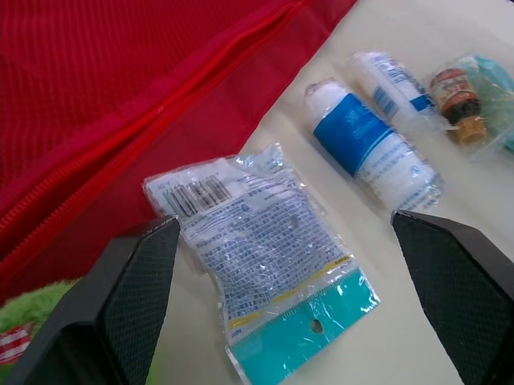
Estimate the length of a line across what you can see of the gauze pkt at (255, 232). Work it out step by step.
Physical span ≈ 9.1 cm
Edge pixels: (218, 159), (317, 353)
Apparent span = √((317 − 218)² + (353 − 159)²) = 218 px
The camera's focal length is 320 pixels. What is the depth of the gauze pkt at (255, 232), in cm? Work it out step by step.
Depth = focal length × physical span / apparent span = 320 × 9.1 / 218 = 13.4 cm
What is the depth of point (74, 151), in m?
0.115
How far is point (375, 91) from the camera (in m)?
0.217
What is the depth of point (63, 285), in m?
0.086
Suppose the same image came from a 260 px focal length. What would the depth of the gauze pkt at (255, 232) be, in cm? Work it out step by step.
Depth = focal length × physical span / apparent span = 260 × 9.1 / 218 = 10.9 cm
